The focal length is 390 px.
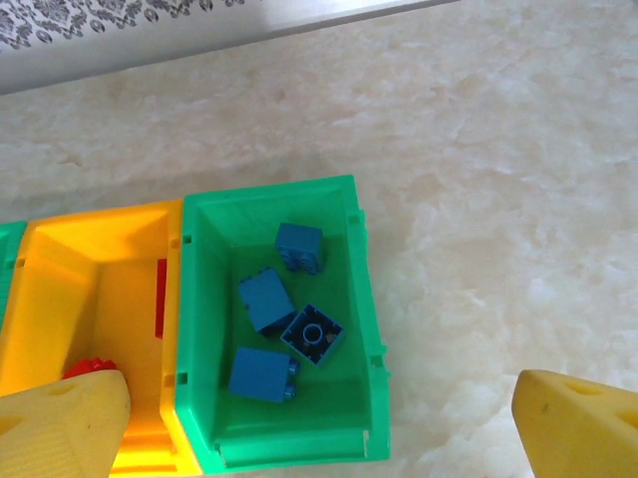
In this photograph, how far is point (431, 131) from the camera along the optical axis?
1.201 ft

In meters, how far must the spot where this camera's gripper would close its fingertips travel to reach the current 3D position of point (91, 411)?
0.049

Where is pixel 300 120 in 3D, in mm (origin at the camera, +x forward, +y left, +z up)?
(388, 18, 121)

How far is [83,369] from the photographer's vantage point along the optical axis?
0.283 meters

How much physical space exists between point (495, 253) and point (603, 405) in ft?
0.858

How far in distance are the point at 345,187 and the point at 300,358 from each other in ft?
0.439

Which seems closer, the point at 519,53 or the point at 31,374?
the point at 31,374

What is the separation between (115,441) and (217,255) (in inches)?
8.55

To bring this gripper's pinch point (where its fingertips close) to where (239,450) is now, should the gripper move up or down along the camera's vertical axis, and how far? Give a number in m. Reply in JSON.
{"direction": "down", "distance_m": 0.094}

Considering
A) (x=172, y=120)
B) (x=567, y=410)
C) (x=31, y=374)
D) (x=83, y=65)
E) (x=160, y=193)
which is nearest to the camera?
(x=567, y=410)

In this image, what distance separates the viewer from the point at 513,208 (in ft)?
1.078

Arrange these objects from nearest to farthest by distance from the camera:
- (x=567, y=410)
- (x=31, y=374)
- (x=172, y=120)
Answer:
(x=567, y=410) → (x=31, y=374) → (x=172, y=120)

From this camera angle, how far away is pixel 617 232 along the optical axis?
0.311 meters

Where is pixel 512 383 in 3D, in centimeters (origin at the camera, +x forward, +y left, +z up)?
(27.9, -13.9, -10.1)

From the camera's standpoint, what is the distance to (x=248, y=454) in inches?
9.62

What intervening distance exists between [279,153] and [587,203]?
0.272 metres

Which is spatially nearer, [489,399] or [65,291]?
[489,399]

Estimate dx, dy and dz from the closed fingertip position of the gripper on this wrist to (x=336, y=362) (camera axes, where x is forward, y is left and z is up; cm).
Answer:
(20.2, -1.2, -5.5)

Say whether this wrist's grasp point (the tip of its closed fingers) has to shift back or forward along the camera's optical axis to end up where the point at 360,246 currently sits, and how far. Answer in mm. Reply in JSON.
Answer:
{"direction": "forward", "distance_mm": 155}

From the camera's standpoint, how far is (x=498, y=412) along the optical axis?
0.898 feet

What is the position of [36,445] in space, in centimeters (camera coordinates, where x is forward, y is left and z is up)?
(6.5, 4.7, -3.4)

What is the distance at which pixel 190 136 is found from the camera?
0.396m

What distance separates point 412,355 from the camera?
11.61 inches

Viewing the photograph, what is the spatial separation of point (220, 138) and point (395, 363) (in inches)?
10.54

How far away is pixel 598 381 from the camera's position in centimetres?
27.4

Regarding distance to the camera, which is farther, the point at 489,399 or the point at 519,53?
the point at 519,53

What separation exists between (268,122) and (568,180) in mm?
278
